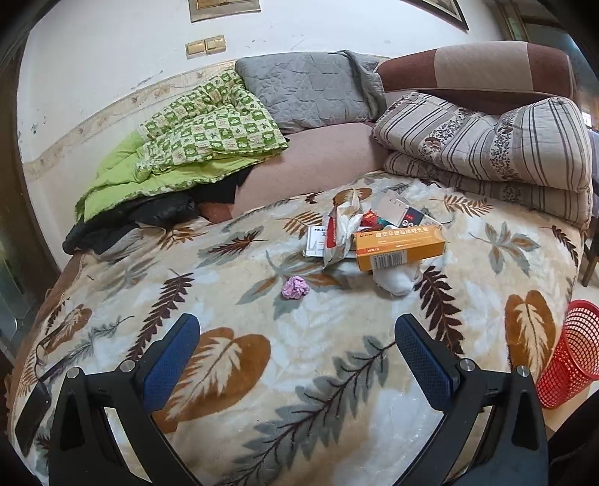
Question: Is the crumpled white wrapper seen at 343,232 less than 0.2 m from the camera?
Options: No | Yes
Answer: No

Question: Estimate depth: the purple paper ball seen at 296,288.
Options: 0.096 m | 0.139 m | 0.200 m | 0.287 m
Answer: 0.287 m

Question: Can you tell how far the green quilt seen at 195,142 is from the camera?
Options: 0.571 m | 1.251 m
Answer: 0.571 m

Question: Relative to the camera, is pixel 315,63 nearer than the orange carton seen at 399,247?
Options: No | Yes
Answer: No

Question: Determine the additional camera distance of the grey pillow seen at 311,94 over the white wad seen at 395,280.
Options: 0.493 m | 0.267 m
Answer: 0.493 m

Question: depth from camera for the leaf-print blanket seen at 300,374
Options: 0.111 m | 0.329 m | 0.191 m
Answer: 0.191 m

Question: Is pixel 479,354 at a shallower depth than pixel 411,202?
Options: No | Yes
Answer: Yes

